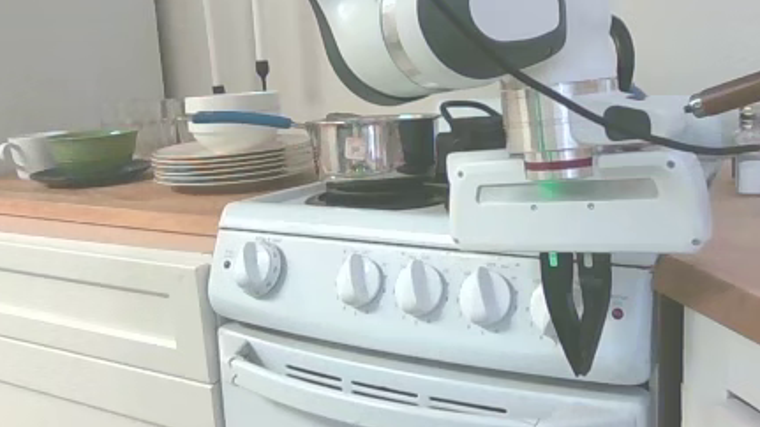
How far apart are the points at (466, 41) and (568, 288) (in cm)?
21.6
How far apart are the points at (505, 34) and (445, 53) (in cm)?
3.9
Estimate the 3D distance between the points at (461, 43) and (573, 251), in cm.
19.8
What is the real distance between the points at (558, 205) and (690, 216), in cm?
9.4
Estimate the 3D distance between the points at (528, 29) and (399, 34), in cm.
8.1
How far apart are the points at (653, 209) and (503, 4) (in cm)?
17.6
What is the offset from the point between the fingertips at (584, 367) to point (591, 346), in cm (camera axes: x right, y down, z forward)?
0.2, -2.1, -1.7
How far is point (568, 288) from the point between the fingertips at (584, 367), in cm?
6.7
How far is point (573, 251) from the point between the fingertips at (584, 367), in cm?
9.3
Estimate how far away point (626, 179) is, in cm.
48.8
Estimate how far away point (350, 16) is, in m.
0.49
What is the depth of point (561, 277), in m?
0.53
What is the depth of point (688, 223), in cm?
46.5
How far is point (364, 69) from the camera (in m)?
0.50
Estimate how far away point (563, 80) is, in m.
0.48
